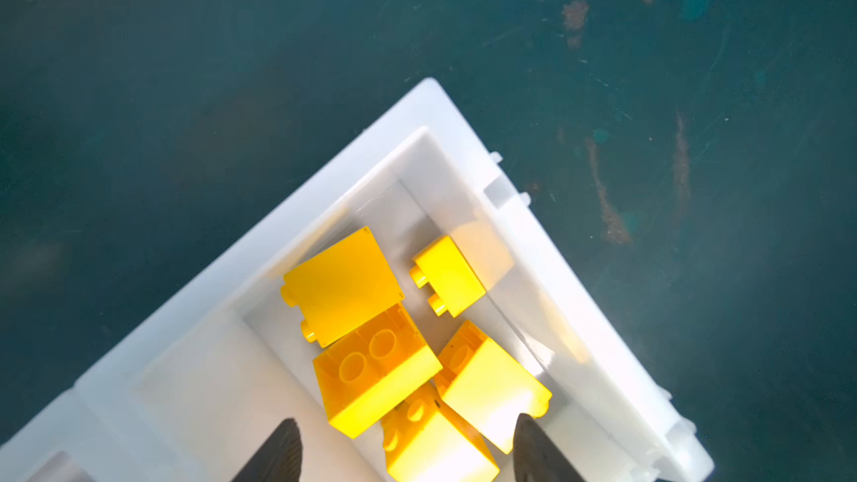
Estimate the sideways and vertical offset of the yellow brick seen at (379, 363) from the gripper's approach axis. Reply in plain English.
It's 1.0 cm left and 2.2 cm down.
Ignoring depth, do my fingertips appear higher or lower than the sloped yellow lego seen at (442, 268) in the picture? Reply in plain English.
The fingertips are lower in the picture.
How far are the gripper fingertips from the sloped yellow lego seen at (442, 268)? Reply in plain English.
Estimated at 7.1 cm.
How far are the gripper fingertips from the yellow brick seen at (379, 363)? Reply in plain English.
Estimated at 4.7 cm.
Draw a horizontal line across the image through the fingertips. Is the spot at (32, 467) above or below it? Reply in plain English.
The spot at (32, 467) appears below the fingertips in the image.
